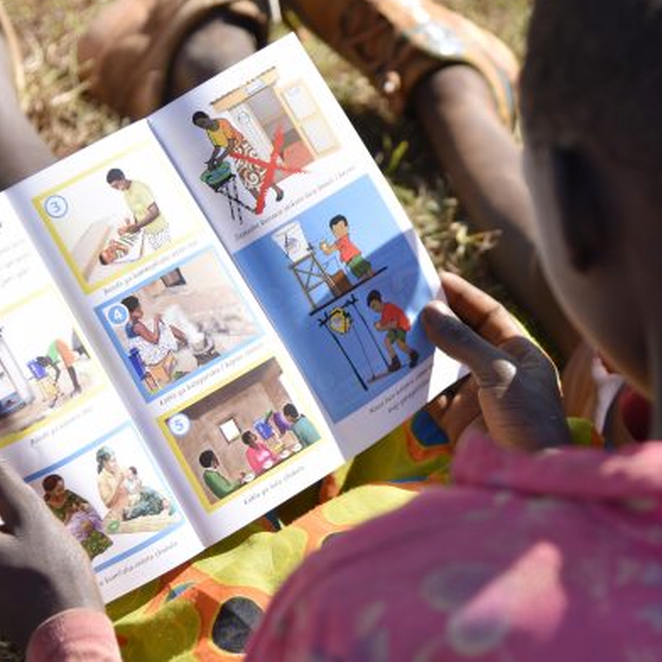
Input: How far back from the lens is the open booklet near x=174, y=316? (in inches)
Output: Approximately 39.7 inches.
